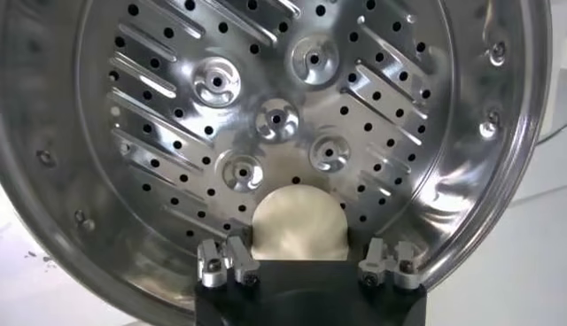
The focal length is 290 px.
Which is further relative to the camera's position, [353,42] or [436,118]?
[436,118]

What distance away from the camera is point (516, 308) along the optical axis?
0.550m

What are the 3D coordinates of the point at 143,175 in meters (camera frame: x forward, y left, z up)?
(0.232, 0.116, -0.009)

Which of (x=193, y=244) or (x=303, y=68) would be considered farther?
(x=193, y=244)

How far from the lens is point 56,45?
172mm

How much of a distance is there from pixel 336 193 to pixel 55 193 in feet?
0.651

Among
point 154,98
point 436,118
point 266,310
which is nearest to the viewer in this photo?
point 266,310

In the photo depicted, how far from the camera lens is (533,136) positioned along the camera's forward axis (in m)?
0.161

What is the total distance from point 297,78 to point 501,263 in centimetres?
52.6

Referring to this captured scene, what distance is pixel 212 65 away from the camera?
0.205 meters

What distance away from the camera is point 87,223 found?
194 mm

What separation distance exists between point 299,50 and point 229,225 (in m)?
0.155

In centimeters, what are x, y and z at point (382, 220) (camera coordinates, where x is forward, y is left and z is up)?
(26.1, -8.6, -5.0)

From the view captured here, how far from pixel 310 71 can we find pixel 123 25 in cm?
13.0

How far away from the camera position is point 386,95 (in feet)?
0.732

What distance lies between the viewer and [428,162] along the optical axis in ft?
0.804

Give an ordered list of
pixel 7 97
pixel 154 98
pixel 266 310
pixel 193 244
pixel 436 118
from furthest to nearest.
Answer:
pixel 193 244
pixel 436 118
pixel 154 98
pixel 7 97
pixel 266 310

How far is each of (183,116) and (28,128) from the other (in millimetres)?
89

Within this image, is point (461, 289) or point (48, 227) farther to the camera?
point (461, 289)

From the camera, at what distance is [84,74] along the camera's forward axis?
19.6 centimetres

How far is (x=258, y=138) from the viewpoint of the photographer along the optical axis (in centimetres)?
22.8

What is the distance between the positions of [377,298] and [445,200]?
12.0 centimetres

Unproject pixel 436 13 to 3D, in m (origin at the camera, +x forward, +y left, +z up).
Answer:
(0.202, -0.105, 0.105)
